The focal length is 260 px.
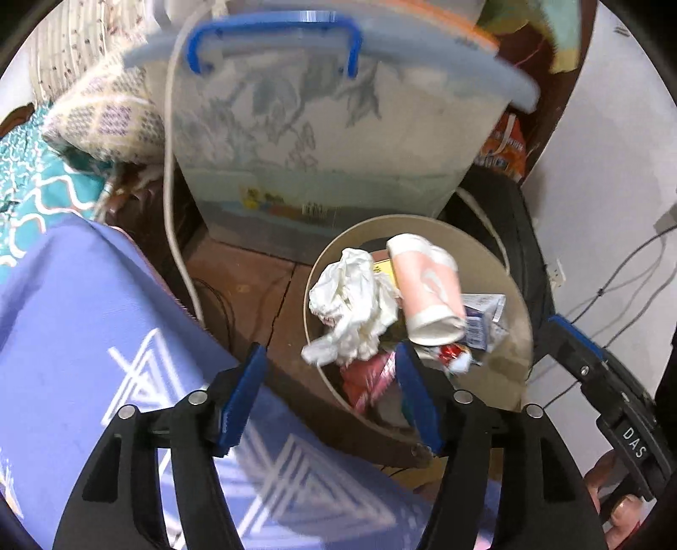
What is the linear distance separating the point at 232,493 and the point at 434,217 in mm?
351

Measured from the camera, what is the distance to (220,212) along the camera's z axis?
1.228 feet

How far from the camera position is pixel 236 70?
16.9cm

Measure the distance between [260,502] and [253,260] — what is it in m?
0.410

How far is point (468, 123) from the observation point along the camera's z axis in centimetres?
18.8

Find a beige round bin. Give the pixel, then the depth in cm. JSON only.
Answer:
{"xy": [503, 271], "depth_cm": 22.6}

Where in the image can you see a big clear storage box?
(321, 140)

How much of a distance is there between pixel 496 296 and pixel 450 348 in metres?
0.073

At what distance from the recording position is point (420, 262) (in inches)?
8.14

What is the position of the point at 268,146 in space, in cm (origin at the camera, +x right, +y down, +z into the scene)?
(-7.0, -15.1, 24.9)

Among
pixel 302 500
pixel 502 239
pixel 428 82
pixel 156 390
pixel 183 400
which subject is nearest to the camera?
pixel 183 400

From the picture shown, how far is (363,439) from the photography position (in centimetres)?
32.2

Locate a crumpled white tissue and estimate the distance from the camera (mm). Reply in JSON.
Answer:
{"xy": [355, 305], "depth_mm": 153}

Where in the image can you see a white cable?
(169, 169)

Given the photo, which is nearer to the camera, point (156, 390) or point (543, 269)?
point (156, 390)

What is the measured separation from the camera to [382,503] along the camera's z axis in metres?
0.101

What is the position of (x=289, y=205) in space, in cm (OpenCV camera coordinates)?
(-5.6, -10.4, 32.6)

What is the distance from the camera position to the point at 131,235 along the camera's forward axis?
0.982ft

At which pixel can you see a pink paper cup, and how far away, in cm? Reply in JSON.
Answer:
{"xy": [427, 288], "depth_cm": 19.6}

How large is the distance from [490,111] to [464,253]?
0.153 metres

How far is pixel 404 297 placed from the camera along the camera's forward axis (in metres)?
0.200
